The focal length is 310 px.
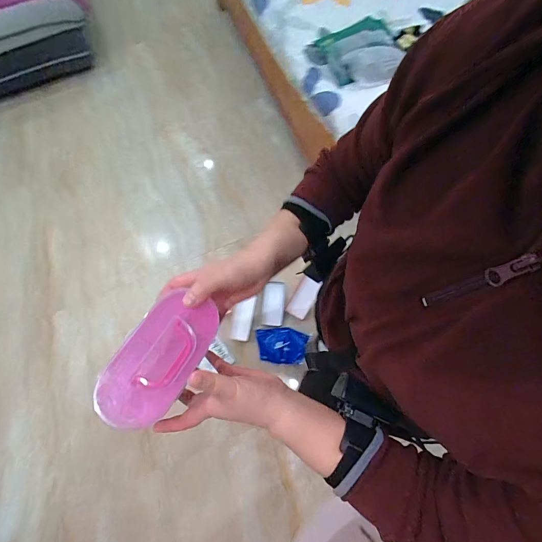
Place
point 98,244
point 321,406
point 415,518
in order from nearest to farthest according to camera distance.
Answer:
point 415,518, point 321,406, point 98,244

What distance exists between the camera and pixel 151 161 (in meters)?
1.707

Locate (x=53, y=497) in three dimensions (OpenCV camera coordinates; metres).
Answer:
(-0.908, 0.944, 1.295)

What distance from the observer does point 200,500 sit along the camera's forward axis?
1.235m

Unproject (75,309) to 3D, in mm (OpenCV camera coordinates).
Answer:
(-931, 184, 1470)

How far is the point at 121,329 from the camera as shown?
1498 mm

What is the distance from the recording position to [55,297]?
1.470 metres

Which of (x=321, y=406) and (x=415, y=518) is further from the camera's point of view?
(x=321, y=406)

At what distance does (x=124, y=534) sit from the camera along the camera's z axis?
1.249 m

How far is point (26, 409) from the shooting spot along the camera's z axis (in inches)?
54.66

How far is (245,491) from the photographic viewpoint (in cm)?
122.2

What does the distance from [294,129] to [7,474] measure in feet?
6.218

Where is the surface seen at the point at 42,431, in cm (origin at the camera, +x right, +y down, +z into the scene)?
(-100.7, 70.8, 136.3)

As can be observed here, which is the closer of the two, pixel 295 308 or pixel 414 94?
pixel 414 94

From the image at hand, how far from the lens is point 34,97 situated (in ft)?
6.407

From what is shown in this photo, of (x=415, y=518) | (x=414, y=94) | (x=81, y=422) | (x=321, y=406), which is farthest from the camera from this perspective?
(x=81, y=422)

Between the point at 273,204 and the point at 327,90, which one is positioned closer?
the point at 327,90

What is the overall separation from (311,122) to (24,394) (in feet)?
5.734

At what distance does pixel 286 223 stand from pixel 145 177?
1508mm

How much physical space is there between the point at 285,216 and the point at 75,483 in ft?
5.202

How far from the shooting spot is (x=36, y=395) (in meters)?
1.408

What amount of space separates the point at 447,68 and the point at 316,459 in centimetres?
33.3

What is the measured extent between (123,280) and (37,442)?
0.777m
